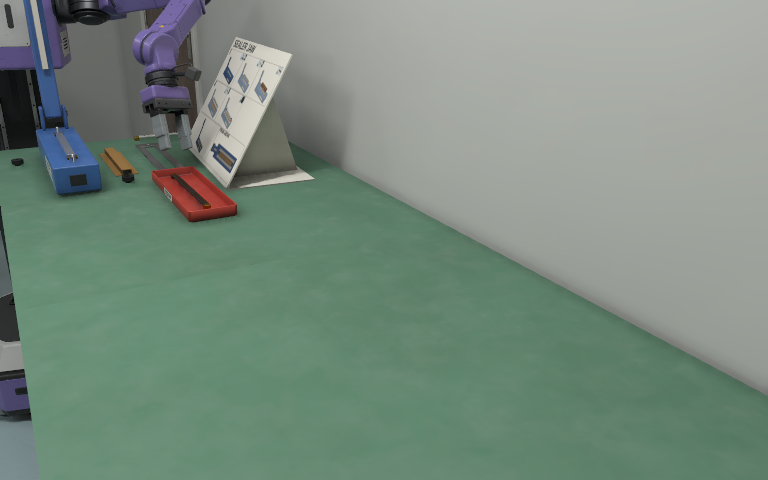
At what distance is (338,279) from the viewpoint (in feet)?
3.19

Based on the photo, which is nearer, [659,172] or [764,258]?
[764,258]

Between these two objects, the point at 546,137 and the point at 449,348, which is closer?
the point at 449,348

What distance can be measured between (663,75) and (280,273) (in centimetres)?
57.6

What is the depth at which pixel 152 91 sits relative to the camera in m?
1.40

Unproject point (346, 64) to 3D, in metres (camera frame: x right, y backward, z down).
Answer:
(-0.082, -1.453, -0.382)

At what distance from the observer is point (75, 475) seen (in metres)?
0.59

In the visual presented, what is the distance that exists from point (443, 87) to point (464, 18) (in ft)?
0.41

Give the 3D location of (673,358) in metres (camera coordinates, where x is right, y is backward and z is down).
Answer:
(0.340, -0.784, 0.139)

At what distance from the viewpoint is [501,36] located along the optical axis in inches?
39.62

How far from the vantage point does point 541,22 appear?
930 mm

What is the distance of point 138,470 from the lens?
1.945ft

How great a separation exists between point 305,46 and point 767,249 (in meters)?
1.19

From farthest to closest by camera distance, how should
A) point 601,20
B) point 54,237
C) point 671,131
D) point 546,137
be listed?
point 54,237, point 546,137, point 601,20, point 671,131

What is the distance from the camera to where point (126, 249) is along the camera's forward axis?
3.497 ft

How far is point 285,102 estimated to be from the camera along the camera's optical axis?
1.79 m

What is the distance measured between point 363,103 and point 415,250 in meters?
0.46

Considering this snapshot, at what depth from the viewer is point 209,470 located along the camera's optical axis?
1.950 feet

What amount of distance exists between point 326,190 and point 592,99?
64.2 centimetres

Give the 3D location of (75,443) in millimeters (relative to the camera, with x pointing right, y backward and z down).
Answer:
(-289, -626, 191)

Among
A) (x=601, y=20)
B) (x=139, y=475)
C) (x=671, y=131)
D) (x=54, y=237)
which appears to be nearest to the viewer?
(x=139, y=475)

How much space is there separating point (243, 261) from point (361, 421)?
0.44 metres

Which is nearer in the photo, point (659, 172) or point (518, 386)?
point (518, 386)
